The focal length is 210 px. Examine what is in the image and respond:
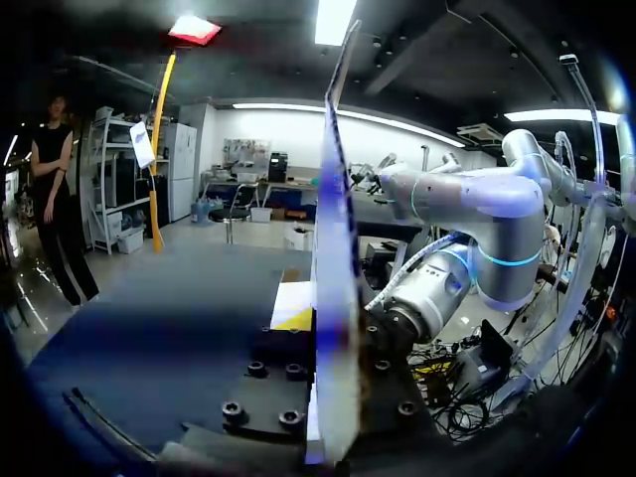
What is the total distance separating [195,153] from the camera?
12.357ft

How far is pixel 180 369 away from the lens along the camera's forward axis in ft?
0.678

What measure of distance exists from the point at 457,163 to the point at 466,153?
569.2 centimetres

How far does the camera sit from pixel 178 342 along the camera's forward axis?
0.832 feet

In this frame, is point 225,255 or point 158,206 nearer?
point 225,255

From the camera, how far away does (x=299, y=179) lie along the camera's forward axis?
4.678m

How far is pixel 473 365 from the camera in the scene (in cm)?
64.8

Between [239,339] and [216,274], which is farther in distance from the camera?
[216,274]

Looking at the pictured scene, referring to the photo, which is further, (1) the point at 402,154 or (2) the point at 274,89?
(1) the point at 402,154

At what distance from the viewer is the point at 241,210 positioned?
1.621 metres

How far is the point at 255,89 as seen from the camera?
376.4 centimetres

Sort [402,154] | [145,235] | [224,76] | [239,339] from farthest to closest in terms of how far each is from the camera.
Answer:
[402,154]
[224,76]
[145,235]
[239,339]

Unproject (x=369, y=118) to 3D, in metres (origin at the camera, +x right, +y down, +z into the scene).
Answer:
(1.193, -2.774, 4.434)

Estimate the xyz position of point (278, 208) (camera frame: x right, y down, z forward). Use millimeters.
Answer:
(-844, -525, 4255)

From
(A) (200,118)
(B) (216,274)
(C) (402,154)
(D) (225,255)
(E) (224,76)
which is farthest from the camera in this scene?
(C) (402,154)

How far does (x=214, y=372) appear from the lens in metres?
0.223

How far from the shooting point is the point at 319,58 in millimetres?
2868

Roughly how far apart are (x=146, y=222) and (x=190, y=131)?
2.110 metres

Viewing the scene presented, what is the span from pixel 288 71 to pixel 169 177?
3.231m

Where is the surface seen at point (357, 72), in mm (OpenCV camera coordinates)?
(770, -3317, 3324)

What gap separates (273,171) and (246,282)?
401.7cm

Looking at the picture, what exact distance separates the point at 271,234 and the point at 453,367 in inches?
120.82

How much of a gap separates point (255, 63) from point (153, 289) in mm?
4432
